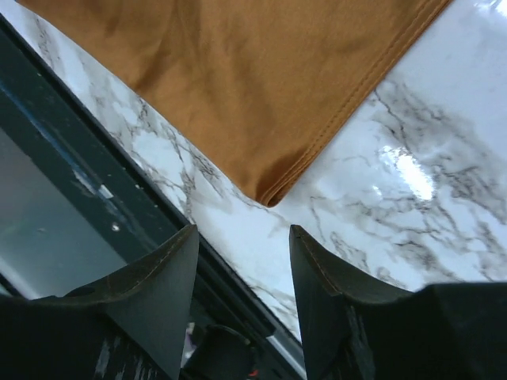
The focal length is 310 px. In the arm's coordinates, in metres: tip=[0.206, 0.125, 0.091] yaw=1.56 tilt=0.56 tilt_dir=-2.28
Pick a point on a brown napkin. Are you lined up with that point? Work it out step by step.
Brown napkin: pixel (259, 79)
Spot straight below the gripper: (293, 172)
Error right in the picture ≈ -0.027 m
Error up in the picture ≈ 0.056 m
Picture right, in the arm's axes = (cos(yaw), sin(yaw)) = (cos(1.56), sin(1.56)) = (0.011, 1.000)
Picture up, in the arm's axes = (-sin(yaw), cos(yaw)) = (-1.000, 0.011)
Move = error right · picture right + error up · picture up = -0.027 · (0.011, 1.000) + 0.056 · (-1.000, 0.011) = (-0.056, -0.026) m
Target = tip + move = (0.206, 0.125) + (-0.056, -0.026) = (0.150, 0.099) m
Distance to move = √((-0.056)² + (-0.026)²) = 0.062 m
Lined up (within 0.02 m)? 0.062 ≥ 0.02, so no
